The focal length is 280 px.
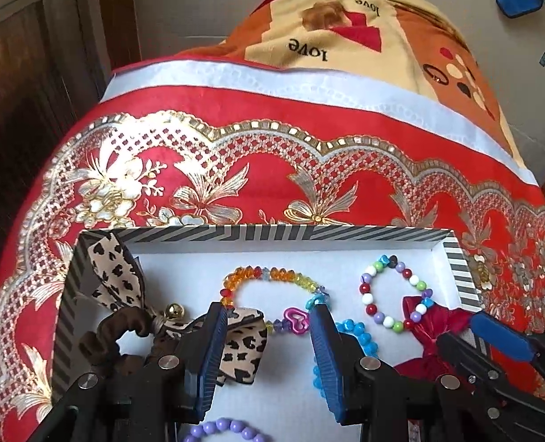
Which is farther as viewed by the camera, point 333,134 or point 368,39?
point 368,39

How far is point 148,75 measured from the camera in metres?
0.274

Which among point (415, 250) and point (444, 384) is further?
point (415, 250)

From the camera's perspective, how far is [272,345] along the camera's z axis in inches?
7.14

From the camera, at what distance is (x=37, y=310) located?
0.163 meters

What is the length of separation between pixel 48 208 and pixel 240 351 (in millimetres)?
244

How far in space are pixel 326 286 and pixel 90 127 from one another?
31.0cm

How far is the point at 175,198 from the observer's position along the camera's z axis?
0.245m

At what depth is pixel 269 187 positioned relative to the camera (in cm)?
25.1

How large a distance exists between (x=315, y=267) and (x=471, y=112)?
0.347 meters

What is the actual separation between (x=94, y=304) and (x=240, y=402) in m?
0.131

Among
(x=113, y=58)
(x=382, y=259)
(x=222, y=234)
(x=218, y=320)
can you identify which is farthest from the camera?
(x=113, y=58)

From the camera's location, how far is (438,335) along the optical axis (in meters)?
0.181

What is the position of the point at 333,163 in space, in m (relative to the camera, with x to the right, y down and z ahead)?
(0.059, -0.057, 0.261)

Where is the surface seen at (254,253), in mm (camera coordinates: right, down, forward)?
(-14, 26, 219)

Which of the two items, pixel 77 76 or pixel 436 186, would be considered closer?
pixel 436 186

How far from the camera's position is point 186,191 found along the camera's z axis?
0.247 metres

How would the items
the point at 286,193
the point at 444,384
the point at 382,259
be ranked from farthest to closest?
1. the point at 286,193
2. the point at 382,259
3. the point at 444,384

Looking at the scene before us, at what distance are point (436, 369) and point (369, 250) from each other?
0.396ft

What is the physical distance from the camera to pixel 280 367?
17.3 cm

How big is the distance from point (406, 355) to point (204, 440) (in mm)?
169

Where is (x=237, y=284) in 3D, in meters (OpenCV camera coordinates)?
(-0.026, 0.048, 0.204)

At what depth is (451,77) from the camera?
34.4 centimetres
